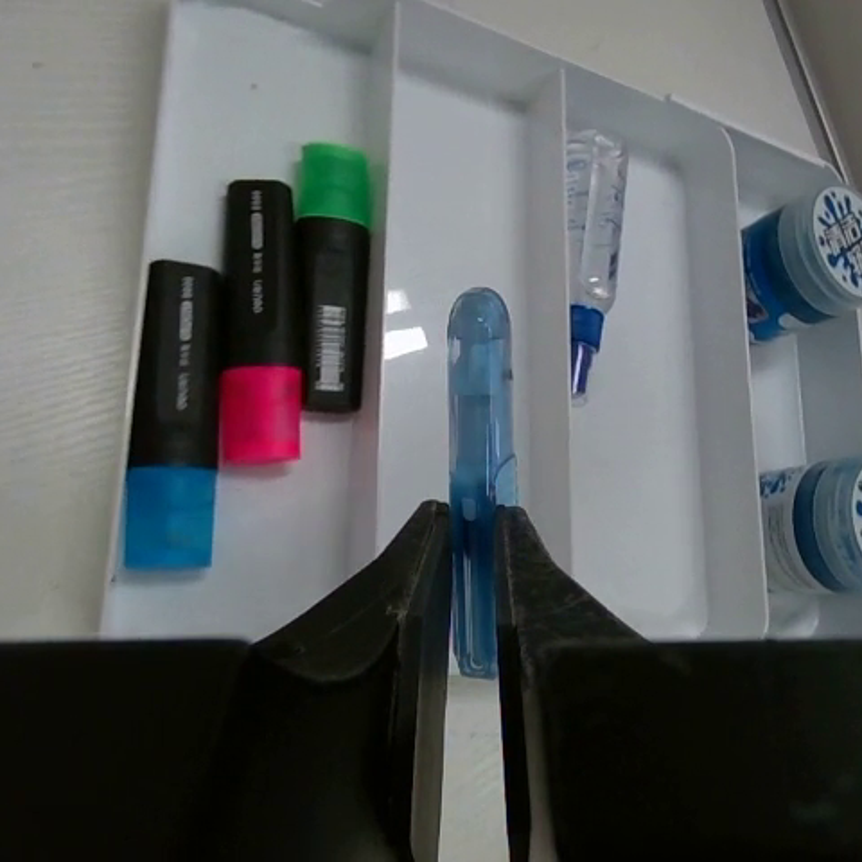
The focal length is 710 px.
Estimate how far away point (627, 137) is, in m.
0.361
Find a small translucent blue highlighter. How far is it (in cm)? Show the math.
Position in the image: (476, 324)
Edges: (451, 483), (516, 482)
Size in pixels = √((516 - 451)² + (483 - 482)²) = 65 px
Physical size ≈ 1.3 cm
Distance = focal length · physical size / size in pixels = 710 · 1.3 / 65 = 14.2 cm
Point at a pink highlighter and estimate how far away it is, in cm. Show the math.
Position in the image: (261, 376)
Edges: (261, 180), (261, 462)
Size in pixels = 462 - 180 = 282 px
Physical size ≈ 10.4 cm
Distance = focal length · physical size / size in pixels = 710 · 10.4 / 282 = 26.2 cm
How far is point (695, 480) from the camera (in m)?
0.354
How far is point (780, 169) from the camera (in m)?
0.391
